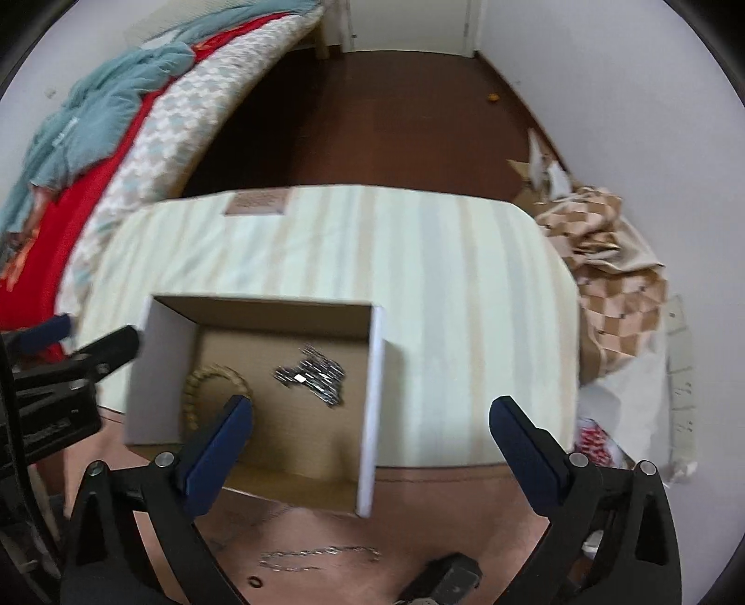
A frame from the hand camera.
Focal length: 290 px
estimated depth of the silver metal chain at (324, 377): 22 centimeters.
